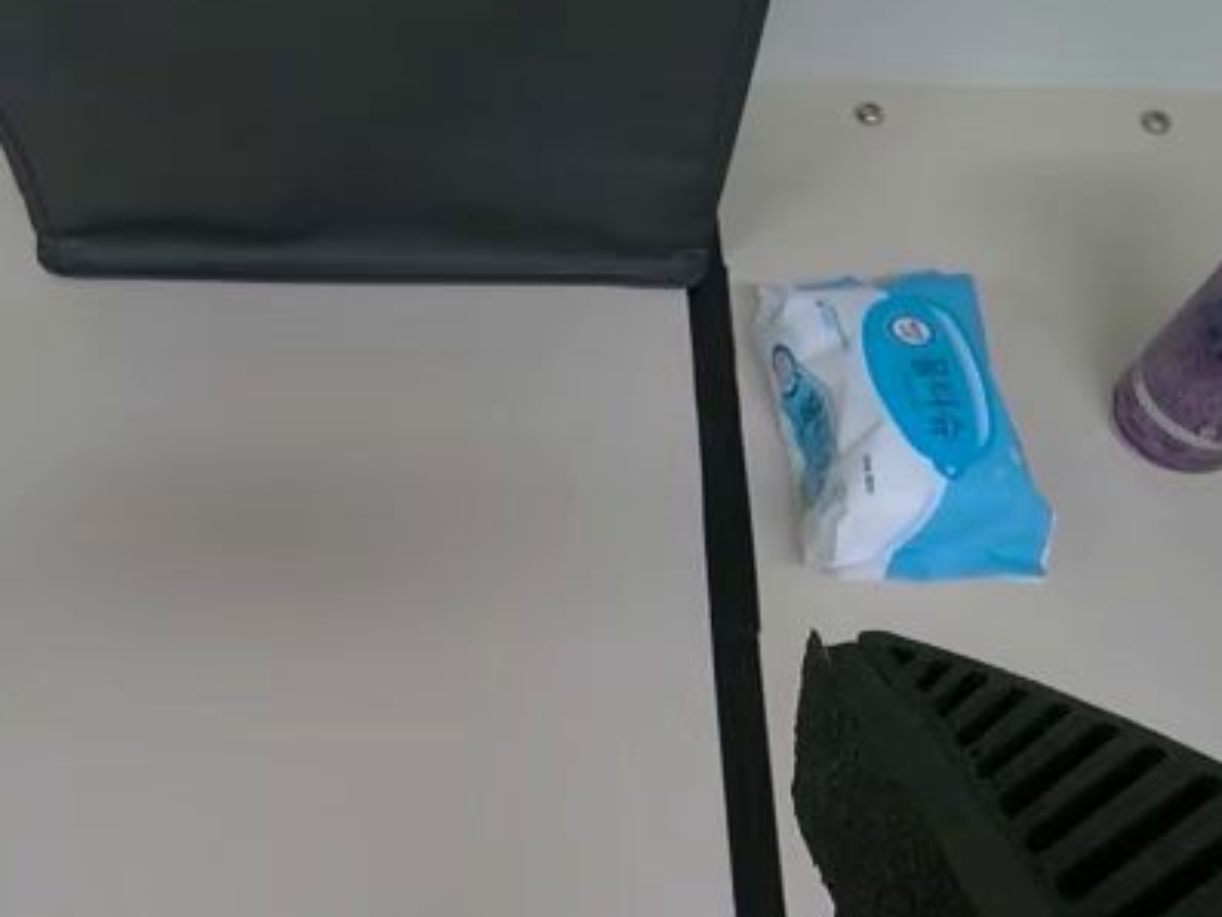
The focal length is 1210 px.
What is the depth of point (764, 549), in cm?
48.5
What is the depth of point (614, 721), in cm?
45.3
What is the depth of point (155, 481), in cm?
49.6
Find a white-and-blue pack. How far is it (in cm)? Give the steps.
Location: (903, 441)
Edges: (874, 283), (937, 578)
Size in pixels = √((937 - 874)² + (578 - 283)²) = 302 px
Physical size ≈ 12.0 cm
Depth = focal length × physical size / size in pixels = 1210 × 12.0 / 302 = 48.1 cm
